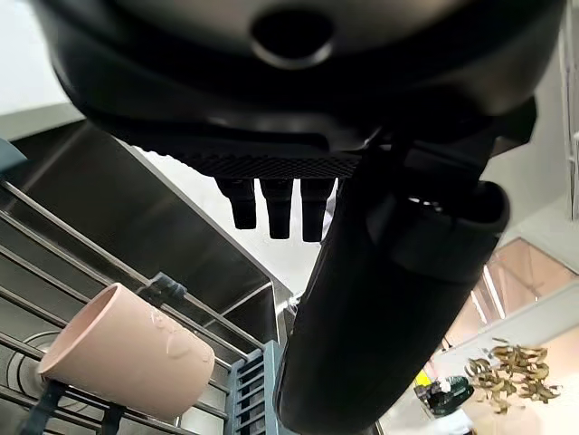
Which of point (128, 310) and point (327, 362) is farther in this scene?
point (128, 310)

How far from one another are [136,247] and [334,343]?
48.0 centimetres

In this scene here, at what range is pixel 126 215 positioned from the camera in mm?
435

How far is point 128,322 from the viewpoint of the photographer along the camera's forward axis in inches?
9.12

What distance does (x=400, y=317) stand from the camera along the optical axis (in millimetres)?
71

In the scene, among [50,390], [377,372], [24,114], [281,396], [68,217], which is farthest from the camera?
[68,217]

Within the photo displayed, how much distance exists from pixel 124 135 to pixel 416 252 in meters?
0.070

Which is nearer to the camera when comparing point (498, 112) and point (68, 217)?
point (498, 112)

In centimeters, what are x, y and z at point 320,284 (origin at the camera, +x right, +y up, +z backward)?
(0.5, -1.7, -8.2)

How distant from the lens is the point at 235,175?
10.1 cm

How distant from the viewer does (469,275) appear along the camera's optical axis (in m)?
0.065

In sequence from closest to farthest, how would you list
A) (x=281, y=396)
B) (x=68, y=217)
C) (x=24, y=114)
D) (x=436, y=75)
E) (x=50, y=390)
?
(x=436, y=75) → (x=281, y=396) → (x=50, y=390) → (x=24, y=114) → (x=68, y=217)

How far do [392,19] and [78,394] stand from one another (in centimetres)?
32.1

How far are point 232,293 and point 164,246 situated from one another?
0.547 feet

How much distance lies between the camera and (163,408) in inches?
9.74

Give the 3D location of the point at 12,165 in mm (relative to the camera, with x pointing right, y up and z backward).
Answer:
(-256, 56, -238)

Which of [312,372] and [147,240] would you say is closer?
[312,372]

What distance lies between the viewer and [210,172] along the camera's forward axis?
0.094m

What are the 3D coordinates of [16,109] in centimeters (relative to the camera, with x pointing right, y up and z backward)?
(-30.7, 12.9, -28.9)

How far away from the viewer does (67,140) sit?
35.3 cm

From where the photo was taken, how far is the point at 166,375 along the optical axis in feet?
0.806

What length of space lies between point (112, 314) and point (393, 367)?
0.760 ft

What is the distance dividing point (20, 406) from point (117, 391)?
0.216 ft
